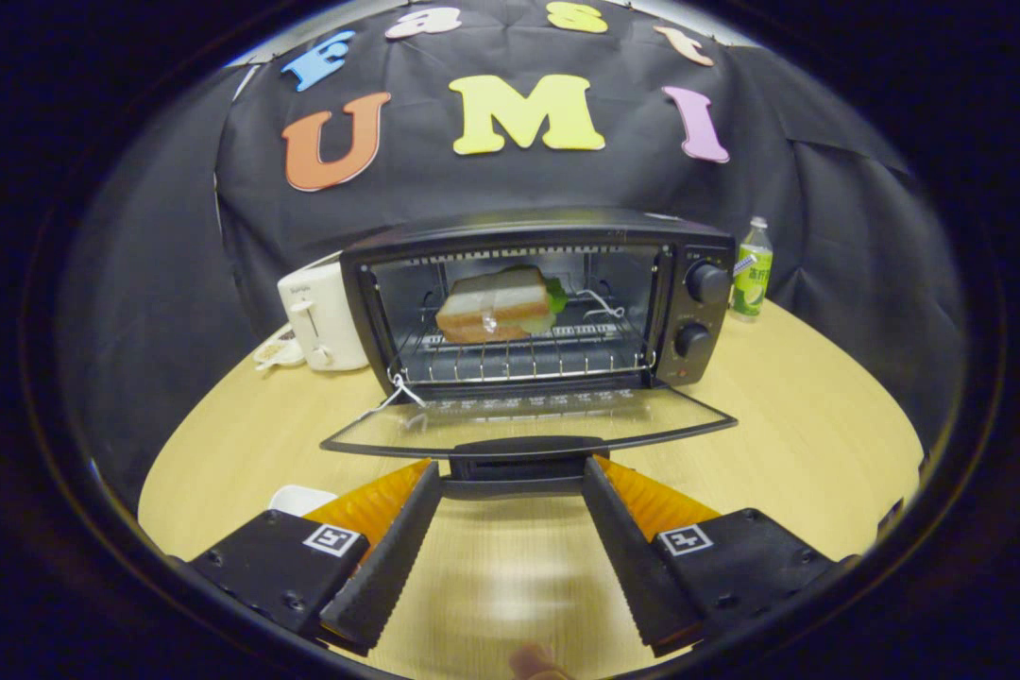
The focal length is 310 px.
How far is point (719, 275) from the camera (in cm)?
19.4
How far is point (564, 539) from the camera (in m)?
0.17
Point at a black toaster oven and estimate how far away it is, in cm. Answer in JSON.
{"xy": [564, 388], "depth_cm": 30.3}
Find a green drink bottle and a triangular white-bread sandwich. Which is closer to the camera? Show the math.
Green drink bottle: pixel (756, 246), depth ≈ 34.1 cm
Triangular white-bread sandwich: pixel (496, 305), depth ≈ 25.9 cm
Compare the depths: 25.9 < 34.1
Answer: triangular white-bread sandwich
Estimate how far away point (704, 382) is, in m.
0.30
